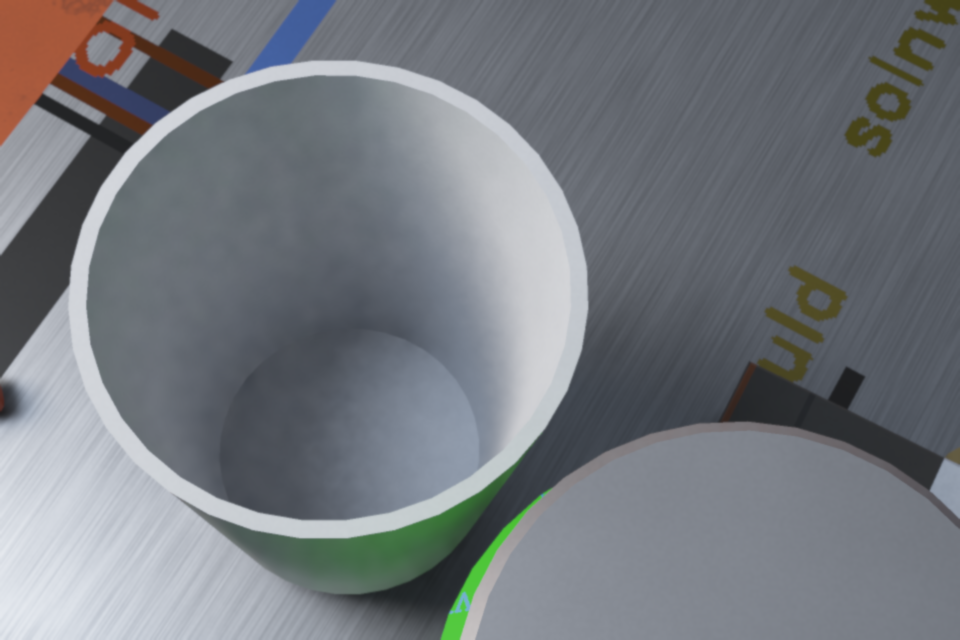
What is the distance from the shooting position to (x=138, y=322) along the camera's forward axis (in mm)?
349

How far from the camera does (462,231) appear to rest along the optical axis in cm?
36.7

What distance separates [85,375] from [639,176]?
169 millimetres

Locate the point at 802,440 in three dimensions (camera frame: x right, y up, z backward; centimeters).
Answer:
(4.6, -1.7, -26.0)

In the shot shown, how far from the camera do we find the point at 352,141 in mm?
355

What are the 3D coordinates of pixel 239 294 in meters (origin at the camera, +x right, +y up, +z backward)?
(-0.051, 0.005, -0.387)

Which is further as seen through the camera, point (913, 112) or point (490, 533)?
point (913, 112)

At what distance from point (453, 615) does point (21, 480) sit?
0.553ft

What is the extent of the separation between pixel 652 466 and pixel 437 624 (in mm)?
150

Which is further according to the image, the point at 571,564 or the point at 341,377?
the point at 341,377

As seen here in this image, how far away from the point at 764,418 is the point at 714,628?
13.9 centimetres

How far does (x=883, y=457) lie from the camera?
38.2 cm

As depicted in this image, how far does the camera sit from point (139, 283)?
34.7 cm

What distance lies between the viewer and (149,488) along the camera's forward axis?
40.6 centimetres

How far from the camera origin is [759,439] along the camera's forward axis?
0.26m

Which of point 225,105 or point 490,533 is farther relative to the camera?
point 490,533

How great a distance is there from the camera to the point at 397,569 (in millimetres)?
368
